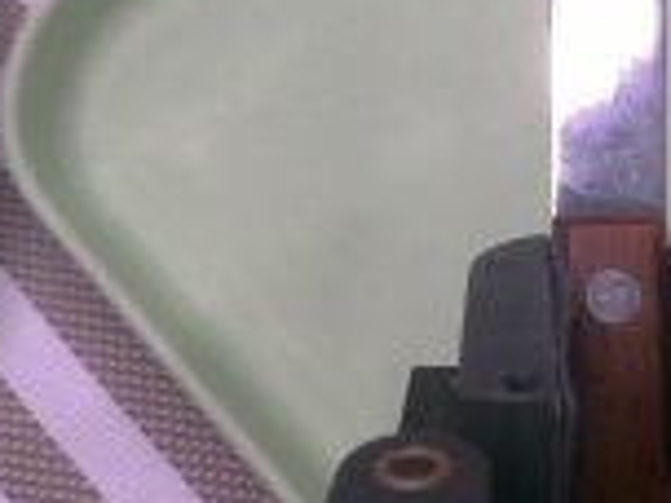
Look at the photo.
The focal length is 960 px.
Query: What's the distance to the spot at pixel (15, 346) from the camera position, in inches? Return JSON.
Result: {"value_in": 7.0}
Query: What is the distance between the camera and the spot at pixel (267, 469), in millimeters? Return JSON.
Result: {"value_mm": 148}
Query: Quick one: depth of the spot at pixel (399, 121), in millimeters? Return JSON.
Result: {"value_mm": 175}
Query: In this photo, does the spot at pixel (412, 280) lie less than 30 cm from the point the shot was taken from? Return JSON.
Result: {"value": true}
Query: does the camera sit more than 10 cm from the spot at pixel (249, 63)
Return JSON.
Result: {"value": true}
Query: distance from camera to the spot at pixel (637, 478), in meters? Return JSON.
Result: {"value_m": 0.085}
